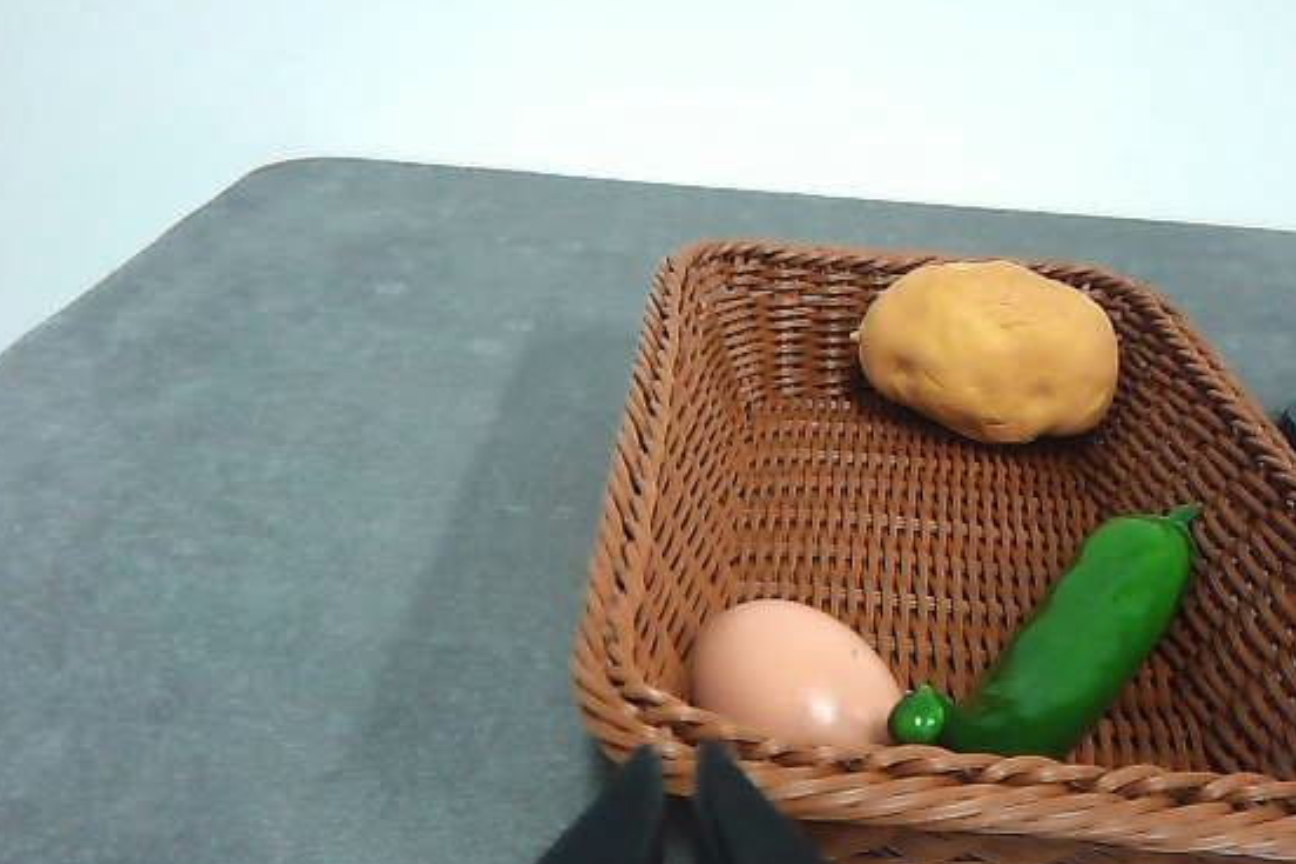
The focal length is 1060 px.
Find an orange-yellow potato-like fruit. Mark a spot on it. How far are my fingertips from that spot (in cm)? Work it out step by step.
Where the fingertips would meet: at (688, 776), depth ≈ 12.3 cm
Orange-yellow potato-like fruit: at (989, 346), depth ≈ 36.9 cm
Ahead = object depth - fingertip depth = 36.9 - 12.3 = 24.6 cm
Right of the fingertips ≈ 10.6 cm
Down from the fingertips ≈ -9.0 cm
Total distance = √(ahead² + right² + down²) = √(24.6² + 10.6² + (-9.0)²) = 28.3 cm
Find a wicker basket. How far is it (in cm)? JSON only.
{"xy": [686, 459], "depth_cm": 31.7}
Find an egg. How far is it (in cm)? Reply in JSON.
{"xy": [797, 677], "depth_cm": 24.0}
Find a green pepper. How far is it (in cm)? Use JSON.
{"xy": [1074, 637], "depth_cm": 27.2}
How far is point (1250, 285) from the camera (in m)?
0.61
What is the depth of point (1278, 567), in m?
0.28
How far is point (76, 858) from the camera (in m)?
0.24
